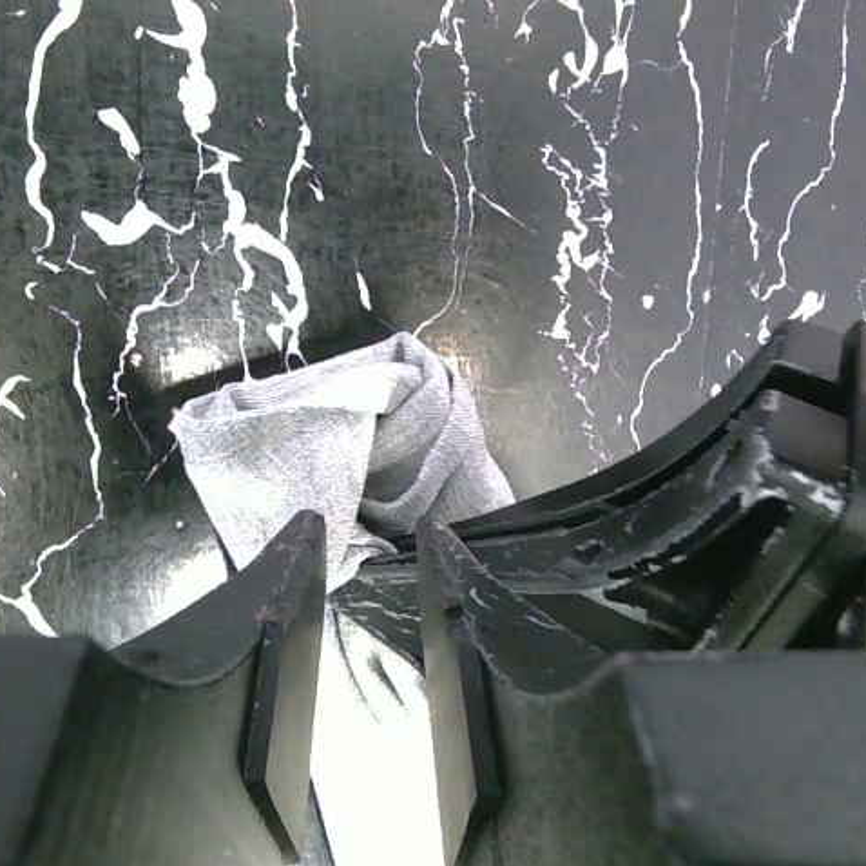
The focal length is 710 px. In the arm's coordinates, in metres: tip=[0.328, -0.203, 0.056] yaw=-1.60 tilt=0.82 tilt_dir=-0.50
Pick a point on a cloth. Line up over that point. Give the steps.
Cloth: at (368, 439)
Spot straight below the gripper: (300, 486)
Offset right in the picture: about 0.003 m
Offset up in the picture: about 0.018 m
Picture right, in the arm's axes = (cos(yaw), sin(yaw)) = (cos(-1.60), sin(-1.60)) = (-0.029, -1.000)
Picture up, in the arm's axes = (-sin(yaw), cos(yaw)) = (1.000, -0.029)
Move = offset right * picture right + offset up * picture up = 0.003 * (-0.029, -1.000) + 0.018 * (1.000, -0.029) = (0.018, -0.004) m
Goal = tip + move = (0.328, -0.203) + (0.018, -0.004) = (0.346, -0.207) m
Distance to move = sqrt(0.018^2 + (-0.004)^2) = 0.018 m
Already lined up (within 0.02 m)? 0.018 < 0.02, so yes
